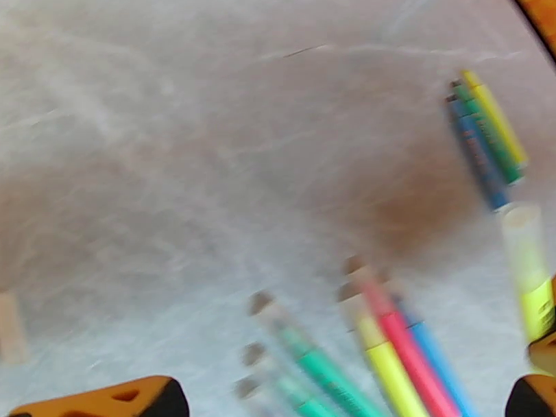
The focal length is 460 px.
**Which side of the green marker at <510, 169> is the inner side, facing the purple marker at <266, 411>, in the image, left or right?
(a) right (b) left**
(b) left

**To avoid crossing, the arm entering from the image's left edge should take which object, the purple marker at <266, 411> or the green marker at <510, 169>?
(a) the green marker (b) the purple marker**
(b) the purple marker

